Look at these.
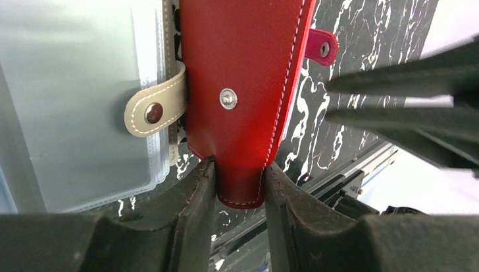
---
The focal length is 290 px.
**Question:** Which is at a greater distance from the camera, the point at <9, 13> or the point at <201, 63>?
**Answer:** the point at <201, 63>

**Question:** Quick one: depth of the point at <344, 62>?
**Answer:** 30 cm

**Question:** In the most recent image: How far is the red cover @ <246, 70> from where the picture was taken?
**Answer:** 11 cm

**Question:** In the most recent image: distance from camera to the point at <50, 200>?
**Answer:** 12 cm

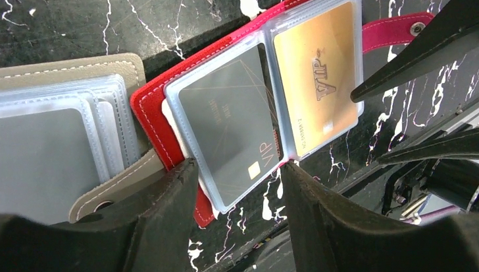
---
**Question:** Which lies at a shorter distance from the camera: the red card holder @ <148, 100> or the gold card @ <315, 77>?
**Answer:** the red card holder

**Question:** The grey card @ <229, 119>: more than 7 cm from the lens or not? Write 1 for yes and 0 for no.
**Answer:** 1

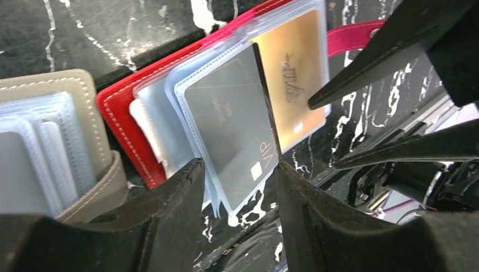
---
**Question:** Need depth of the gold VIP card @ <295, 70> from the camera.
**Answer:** 18 cm

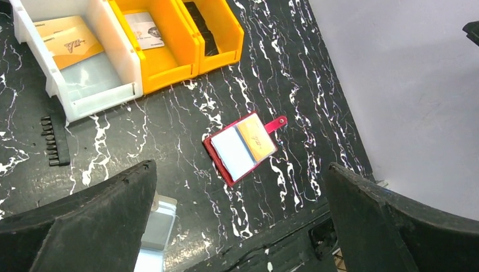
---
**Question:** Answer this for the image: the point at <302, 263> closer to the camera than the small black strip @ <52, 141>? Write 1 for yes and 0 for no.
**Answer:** 0

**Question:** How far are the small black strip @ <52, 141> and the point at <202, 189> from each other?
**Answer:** 25 cm

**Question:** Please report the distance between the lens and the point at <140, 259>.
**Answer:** 42 cm

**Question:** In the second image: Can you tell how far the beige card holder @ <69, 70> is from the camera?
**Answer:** 11 cm

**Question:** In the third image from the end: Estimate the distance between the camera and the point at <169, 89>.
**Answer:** 12 cm

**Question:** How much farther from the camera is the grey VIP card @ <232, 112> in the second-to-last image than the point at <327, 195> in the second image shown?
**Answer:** 7 cm

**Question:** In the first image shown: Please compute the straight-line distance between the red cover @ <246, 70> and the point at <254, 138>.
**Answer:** 3 cm

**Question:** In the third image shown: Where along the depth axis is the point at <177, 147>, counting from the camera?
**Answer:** 15 cm

